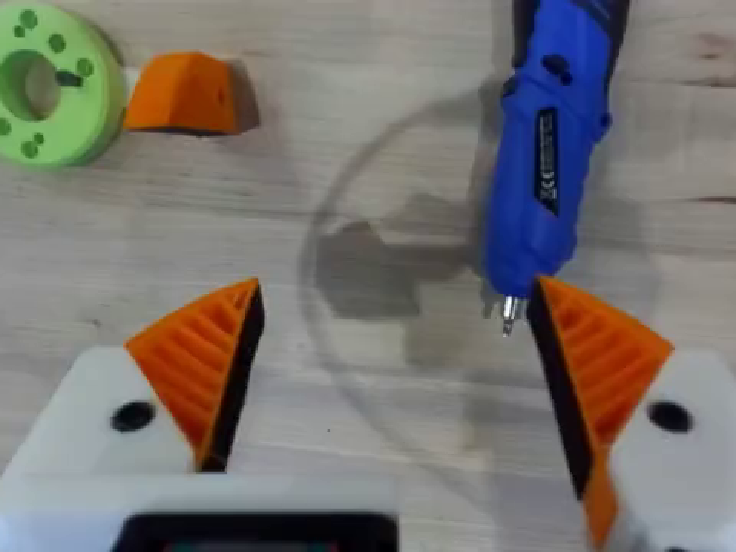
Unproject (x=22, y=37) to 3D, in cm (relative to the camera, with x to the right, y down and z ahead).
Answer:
(-18.7, -12.9, 30.7)

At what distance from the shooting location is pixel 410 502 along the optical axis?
0.360 m

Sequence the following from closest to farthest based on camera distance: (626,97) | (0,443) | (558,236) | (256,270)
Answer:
(558,236), (626,97), (256,270), (0,443)

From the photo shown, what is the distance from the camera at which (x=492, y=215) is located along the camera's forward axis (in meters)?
0.282

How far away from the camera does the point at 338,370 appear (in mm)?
347

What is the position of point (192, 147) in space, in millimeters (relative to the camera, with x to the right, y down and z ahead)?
(-102, -75, 329)

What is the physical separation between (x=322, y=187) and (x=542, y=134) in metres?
0.126

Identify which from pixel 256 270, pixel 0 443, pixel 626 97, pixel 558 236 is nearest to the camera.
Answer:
pixel 558 236

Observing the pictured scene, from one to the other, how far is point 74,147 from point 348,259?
0.541 feet

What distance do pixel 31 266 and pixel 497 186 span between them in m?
0.288

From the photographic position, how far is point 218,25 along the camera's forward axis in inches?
12.34

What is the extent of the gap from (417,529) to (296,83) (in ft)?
0.937

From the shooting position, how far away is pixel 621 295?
317 millimetres

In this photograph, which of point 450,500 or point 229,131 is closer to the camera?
point 229,131

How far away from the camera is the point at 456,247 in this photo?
0.323m

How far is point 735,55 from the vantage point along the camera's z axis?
0.937 feet

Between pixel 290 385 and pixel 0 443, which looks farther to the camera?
pixel 0 443

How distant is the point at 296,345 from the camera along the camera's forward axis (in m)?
0.347

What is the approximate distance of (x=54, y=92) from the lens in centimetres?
33.0

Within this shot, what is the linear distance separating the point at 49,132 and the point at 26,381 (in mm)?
166

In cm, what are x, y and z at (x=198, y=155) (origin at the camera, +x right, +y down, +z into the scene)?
(-9.9, -7.0, 33.0)

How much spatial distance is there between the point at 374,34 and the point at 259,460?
269 mm

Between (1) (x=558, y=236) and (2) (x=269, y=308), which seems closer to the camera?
(1) (x=558, y=236)
